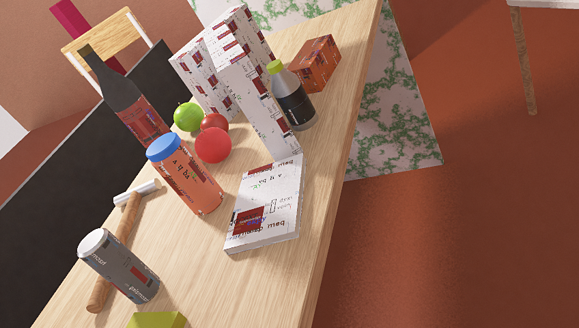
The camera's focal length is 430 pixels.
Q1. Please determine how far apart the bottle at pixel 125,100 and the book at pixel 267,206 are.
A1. About 0.477 meters apart.

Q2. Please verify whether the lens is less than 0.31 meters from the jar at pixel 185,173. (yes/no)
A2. no

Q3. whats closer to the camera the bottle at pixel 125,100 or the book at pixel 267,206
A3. The book sits closer.

